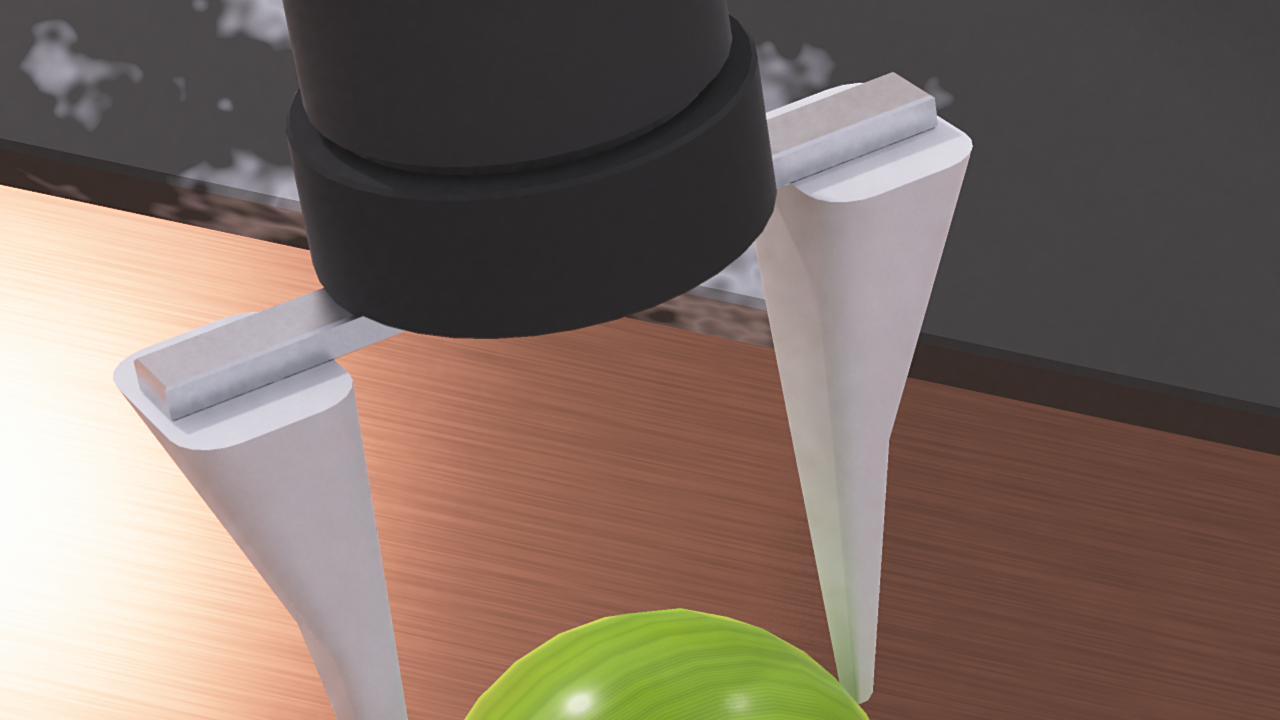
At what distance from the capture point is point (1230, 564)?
171.2cm

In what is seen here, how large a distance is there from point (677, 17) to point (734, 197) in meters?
0.031

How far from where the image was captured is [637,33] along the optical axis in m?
0.647

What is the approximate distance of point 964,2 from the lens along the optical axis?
113.2 cm

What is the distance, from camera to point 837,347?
2.340 ft

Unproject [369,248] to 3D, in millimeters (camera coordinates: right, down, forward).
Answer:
(-40, -17, 662)

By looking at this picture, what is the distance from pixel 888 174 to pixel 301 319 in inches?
3.81

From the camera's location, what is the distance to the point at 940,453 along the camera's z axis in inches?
68.10

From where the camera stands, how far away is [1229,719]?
1690 mm

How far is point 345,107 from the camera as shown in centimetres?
65.7

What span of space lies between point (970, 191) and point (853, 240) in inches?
16.40

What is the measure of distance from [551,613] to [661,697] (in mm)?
993

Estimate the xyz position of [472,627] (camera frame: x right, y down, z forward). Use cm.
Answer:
(-6.4, 10.2, 170.6)

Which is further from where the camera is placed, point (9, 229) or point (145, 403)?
point (9, 229)

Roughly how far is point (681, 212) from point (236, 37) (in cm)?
48.8

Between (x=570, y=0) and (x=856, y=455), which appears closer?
(x=570, y=0)

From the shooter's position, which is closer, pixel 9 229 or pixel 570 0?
pixel 570 0

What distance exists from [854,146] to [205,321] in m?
1.066

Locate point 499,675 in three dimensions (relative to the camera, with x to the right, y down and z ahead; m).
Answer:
(-0.053, 0.120, 1.699)

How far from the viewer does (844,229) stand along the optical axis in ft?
2.295

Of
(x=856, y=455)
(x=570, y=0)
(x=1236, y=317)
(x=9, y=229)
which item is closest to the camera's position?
(x=570, y=0)

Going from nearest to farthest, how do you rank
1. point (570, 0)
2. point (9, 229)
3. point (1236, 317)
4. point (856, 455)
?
point (570, 0) < point (856, 455) < point (1236, 317) < point (9, 229)

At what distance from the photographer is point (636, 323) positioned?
1.751 meters
